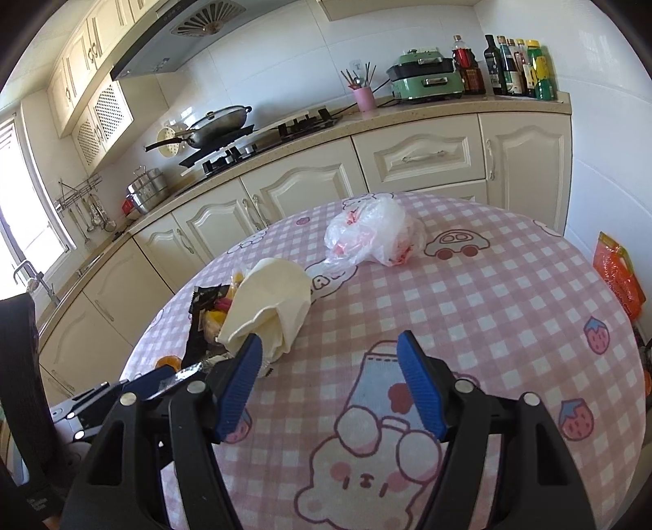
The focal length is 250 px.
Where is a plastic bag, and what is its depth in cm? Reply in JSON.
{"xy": [379, 232], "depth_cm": 21.2}
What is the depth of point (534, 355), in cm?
11.7
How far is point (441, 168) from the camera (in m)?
0.687
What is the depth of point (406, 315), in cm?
18.9
